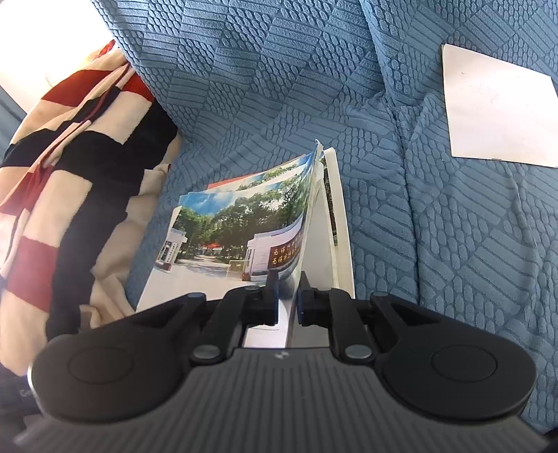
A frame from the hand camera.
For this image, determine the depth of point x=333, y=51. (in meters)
0.269 meters.

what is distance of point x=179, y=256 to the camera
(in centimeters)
23.0 centimeters.

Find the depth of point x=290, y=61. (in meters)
0.297 meters.

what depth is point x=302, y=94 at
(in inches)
13.0 inches.

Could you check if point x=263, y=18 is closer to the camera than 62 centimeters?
Yep.

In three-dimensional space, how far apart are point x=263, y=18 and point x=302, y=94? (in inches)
4.8 inches.

